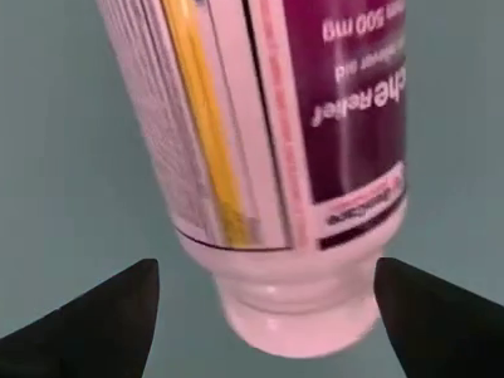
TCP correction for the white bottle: Left by 0.5 cm; up by 5.5 cm.
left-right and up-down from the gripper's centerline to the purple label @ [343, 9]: Right by 0.9 cm; up by 6.3 cm.
